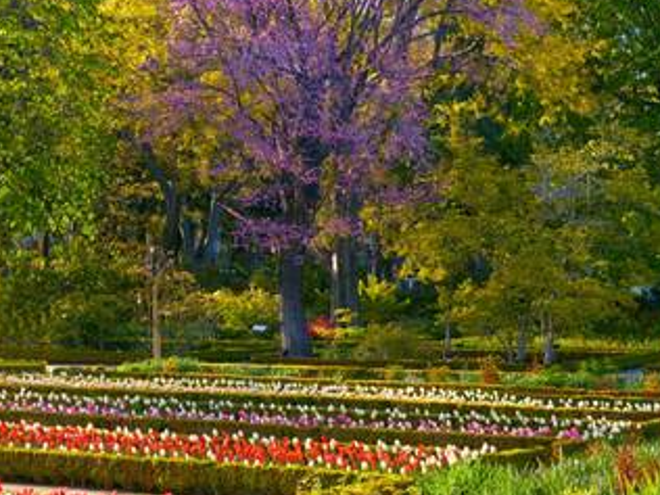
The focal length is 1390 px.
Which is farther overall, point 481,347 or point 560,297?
point 481,347

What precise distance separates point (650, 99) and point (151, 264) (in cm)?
1463

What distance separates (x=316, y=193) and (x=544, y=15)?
7.18 m

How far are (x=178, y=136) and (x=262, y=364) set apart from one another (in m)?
11.5

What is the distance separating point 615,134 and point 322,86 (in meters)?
7.33

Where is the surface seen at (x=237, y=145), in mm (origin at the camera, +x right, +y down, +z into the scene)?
(-2089, -2307, 31542)

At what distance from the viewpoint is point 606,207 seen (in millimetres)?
27936

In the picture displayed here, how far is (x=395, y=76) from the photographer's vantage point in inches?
1164

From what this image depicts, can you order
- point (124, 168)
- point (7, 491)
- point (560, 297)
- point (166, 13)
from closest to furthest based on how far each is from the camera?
point (7, 491) → point (560, 297) → point (166, 13) → point (124, 168)

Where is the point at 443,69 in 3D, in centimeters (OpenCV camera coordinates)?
(270, -421, 3287)

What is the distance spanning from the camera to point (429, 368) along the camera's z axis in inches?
981

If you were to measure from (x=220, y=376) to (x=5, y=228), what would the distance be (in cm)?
893

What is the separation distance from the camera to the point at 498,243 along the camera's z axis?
87.4ft

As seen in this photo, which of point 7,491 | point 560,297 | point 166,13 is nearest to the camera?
point 7,491

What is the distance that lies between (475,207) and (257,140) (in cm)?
492

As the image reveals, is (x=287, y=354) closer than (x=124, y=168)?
Yes

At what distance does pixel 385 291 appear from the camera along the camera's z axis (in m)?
38.7

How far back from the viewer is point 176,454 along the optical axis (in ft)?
46.0

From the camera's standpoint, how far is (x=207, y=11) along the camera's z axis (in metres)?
29.2

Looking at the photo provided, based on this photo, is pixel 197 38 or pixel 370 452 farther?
pixel 197 38

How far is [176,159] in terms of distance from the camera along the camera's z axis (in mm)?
38302

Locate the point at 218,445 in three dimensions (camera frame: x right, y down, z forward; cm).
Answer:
(-113, 202, 1413)

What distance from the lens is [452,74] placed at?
114 feet
